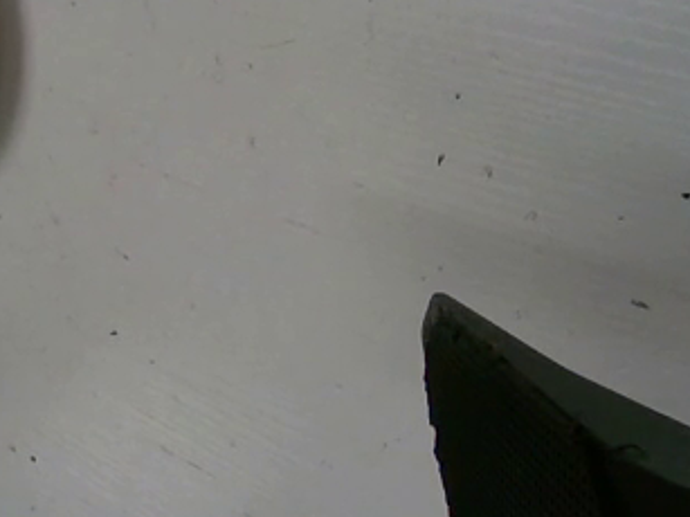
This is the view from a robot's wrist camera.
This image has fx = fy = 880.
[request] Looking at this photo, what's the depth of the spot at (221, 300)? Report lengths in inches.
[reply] 13.0 in.
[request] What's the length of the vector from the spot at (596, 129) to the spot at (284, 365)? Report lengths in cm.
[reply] 14.6 cm.
